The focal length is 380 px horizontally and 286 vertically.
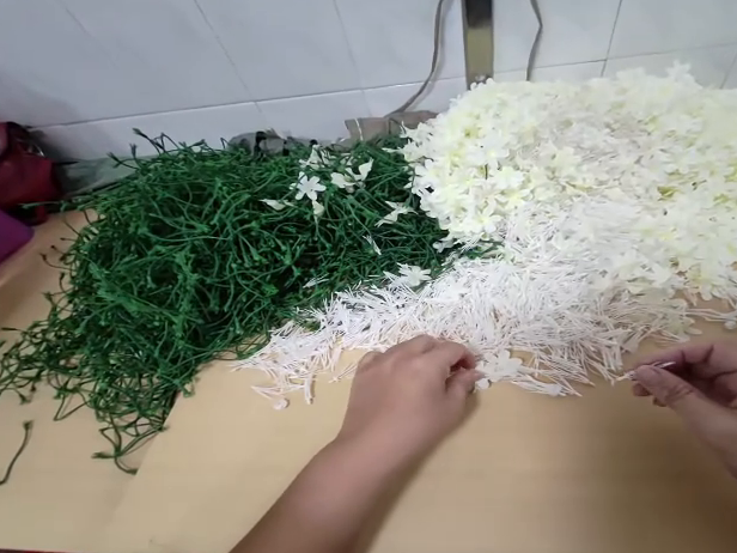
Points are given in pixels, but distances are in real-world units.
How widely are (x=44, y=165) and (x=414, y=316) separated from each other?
0.683 meters

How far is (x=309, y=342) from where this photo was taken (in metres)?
0.347

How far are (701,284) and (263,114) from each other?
0.612 metres

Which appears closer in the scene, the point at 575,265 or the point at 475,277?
the point at 575,265

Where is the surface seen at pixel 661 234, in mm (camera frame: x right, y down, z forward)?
(263, -51, 306)

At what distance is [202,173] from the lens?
0.420 meters

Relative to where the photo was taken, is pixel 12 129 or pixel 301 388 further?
pixel 12 129

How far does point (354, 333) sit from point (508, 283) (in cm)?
14.8

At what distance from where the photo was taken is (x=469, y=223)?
1.175ft

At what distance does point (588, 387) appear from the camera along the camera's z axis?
24.4 cm

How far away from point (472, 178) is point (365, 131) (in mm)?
238

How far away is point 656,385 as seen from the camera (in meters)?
0.171

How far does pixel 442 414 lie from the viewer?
21.5cm

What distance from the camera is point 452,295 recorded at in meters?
0.328

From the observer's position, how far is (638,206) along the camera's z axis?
0.331 meters

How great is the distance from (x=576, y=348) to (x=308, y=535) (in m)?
0.234

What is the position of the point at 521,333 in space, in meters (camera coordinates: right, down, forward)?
(0.126, 0.063, 0.286)

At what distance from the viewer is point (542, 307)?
287 millimetres

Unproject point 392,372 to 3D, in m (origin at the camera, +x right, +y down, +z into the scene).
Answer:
(0.016, 0.080, 0.227)

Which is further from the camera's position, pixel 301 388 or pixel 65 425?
pixel 65 425

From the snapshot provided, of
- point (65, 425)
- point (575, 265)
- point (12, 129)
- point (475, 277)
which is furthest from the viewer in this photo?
point (12, 129)

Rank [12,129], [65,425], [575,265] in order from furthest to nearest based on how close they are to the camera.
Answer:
1. [12,129]
2. [65,425]
3. [575,265]

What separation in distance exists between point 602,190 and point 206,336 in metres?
0.417
